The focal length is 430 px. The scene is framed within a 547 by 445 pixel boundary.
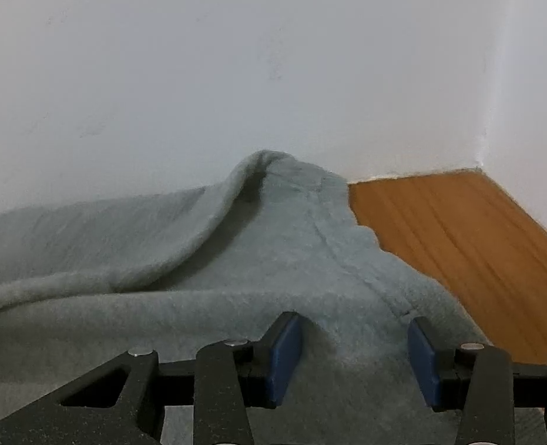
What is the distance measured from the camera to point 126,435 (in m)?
0.06

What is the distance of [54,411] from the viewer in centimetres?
6.6

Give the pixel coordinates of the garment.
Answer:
(111,300)

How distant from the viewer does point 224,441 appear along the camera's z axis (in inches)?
2.35

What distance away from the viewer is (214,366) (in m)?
0.09
